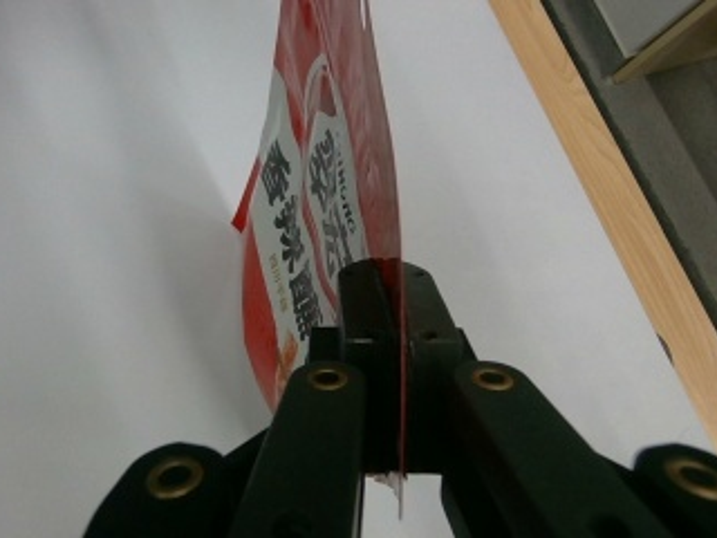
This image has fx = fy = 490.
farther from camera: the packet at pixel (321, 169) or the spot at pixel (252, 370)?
spot at pixel (252, 370)

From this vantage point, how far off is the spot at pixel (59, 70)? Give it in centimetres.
28.9

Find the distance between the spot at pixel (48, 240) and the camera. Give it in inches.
10.3

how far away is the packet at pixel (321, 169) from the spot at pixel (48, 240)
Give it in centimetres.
20.5

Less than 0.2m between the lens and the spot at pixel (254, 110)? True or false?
False

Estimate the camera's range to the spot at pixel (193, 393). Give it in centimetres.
26.5

